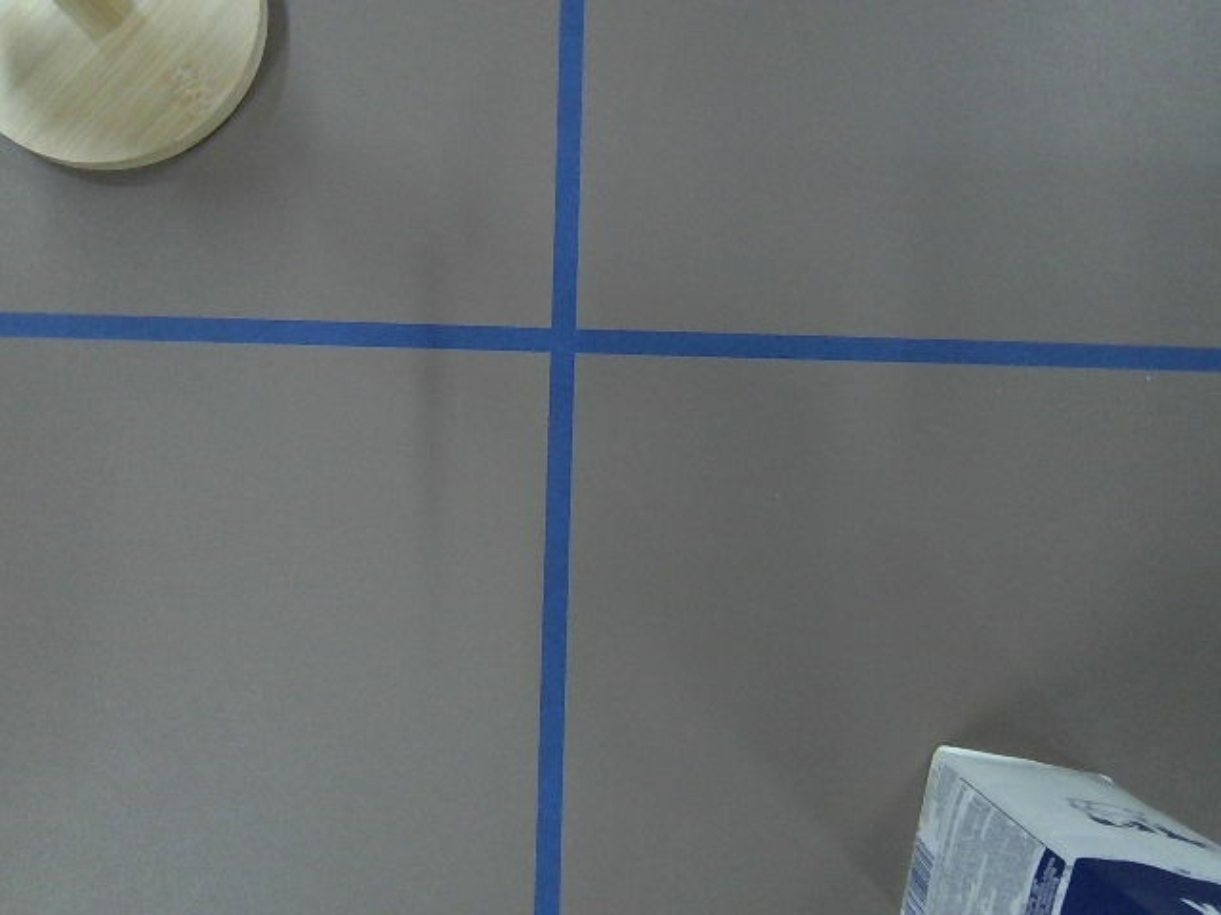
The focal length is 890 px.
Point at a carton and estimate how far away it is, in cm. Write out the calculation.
Pixel: (1019, 837)
Endpoints: (918, 831), (1195, 831)
Size in pixels = 1195 - 918 = 277 px
Real size: about 9.6 cm
Distance = focal length * real size / size in pixels = 890 * 9.6 / 277 = 30.8 cm
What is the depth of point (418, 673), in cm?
36.3
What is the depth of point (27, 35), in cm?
36.4
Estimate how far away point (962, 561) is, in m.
0.367
